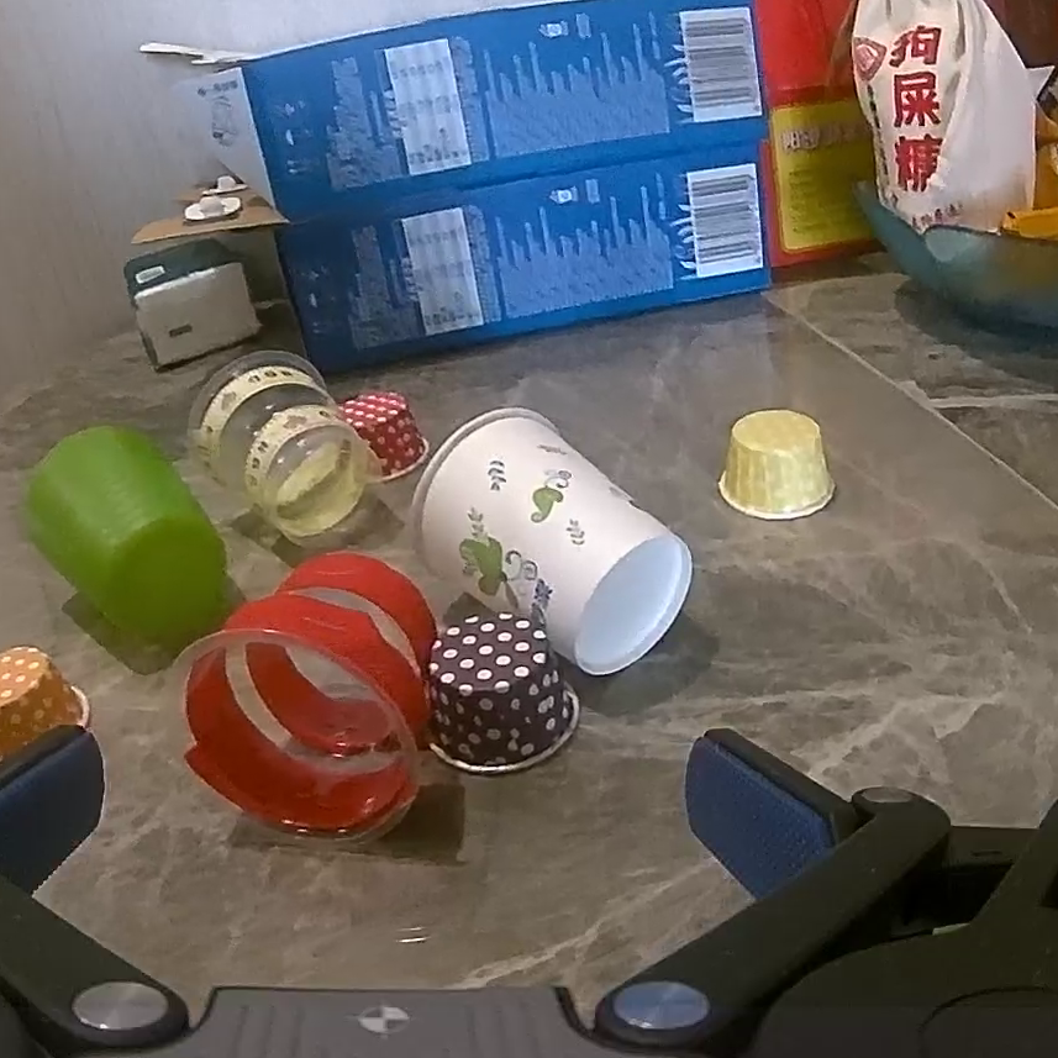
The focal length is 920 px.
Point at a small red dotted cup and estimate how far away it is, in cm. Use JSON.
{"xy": [384, 432], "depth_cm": 44.6}
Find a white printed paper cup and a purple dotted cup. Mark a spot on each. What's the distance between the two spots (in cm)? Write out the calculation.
White printed paper cup: at (551, 535), depth ≈ 28.7 cm
Purple dotted cup: at (501, 689), depth ≈ 26.7 cm
Difference in the image plane ≈ 4.8 cm
Depth difference = 28.7 − 26.7 = 2.0 cm
Total distance = √(difference in the image plane² + depth difference²) = √(4.8² + 2.0²) = 5.2 cm
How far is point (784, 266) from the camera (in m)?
0.58
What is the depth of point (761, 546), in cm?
34.3
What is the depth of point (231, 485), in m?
0.42
